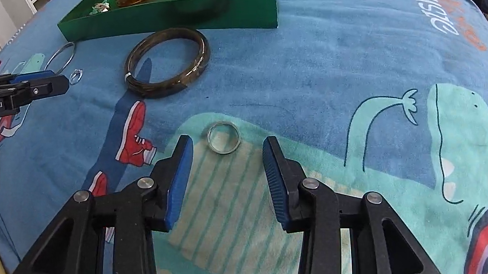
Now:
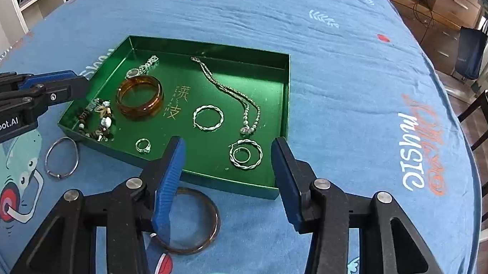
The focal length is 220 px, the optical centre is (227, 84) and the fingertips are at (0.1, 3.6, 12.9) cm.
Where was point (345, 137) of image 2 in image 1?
out of view
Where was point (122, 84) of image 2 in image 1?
out of view
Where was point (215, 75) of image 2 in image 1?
out of view
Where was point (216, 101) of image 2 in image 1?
out of view
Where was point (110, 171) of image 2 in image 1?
[102, 46]
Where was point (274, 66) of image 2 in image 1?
out of view
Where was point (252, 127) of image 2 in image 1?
out of view
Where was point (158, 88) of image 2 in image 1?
out of view
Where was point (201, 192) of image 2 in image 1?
[190, 29]
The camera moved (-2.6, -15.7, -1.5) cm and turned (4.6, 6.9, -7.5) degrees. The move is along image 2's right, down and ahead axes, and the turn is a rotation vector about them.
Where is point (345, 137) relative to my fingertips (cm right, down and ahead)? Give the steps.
Same point in image 1: out of view, so can't triangulate
Depth by eye: about 26.8 cm
Right of the camera: about 16.4 cm
Down from the camera: about 7.4 cm
From the fingertips = (right, down, depth) - fingertips = (16.4, 7.4, 26.8) - (0.1, 3.6, 12.9) = (16.3, 3.8, 13.9) cm
Would the fingertips close on that exact spot? no
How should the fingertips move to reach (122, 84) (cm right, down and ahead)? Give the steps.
Same point in image 1: out of view, so can't triangulate
Depth by eye: about 31.4 cm
Right of the camera: about -16.5 cm
Down from the camera: about 0.0 cm
From the fingertips = (right, down, depth) - fingertips = (-16.5, 0.0, 31.4) - (0.1, 3.6, 12.9) = (-16.6, -3.6, 18.5) cm
Would the fingertips close on that exact spot? no
